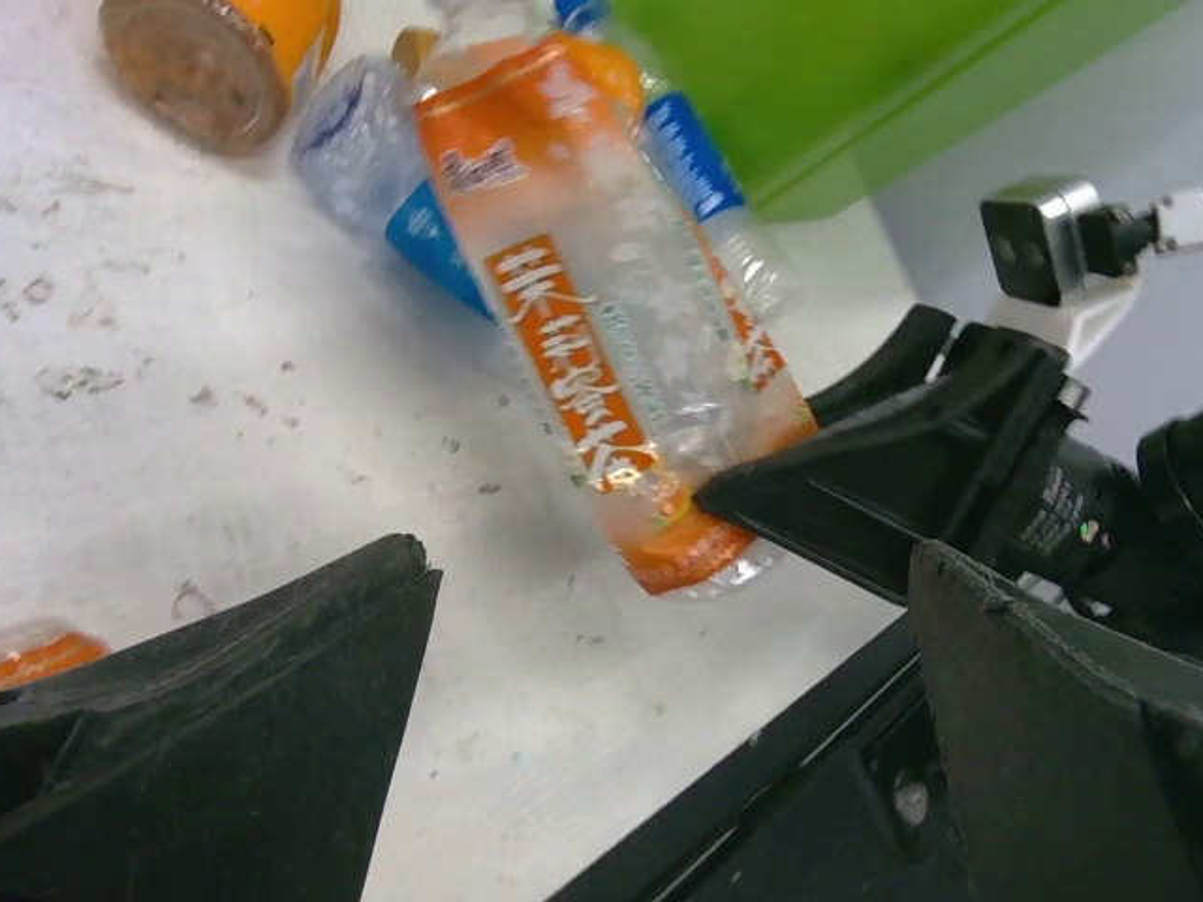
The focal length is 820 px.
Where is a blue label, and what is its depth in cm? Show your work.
Location: (694, 164)
Edge pixels: (654, 100), (722, 211)
Size in the image = sqrt((722 - 654)^2 + (211 - 100)^2) = 130 px
Physical size: about 7.4 cm
Distance from the camera = focal length * physical size / size in the image = 820 * 7.4 / 130 = 46.7 cm
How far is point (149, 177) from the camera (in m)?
0.293
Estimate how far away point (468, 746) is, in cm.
30.3
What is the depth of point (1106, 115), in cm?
67.0
